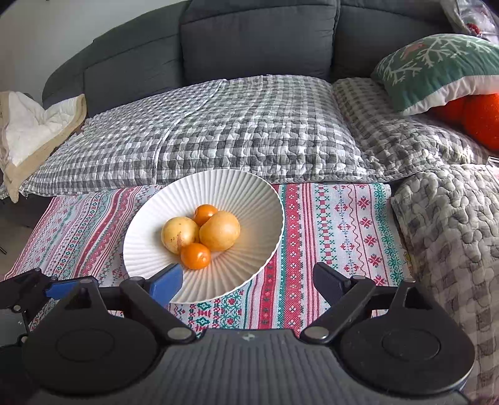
(1) How much jaw opening does the tan fruit at (220, 231) require, in cm?
Solution: About 4.8 cm
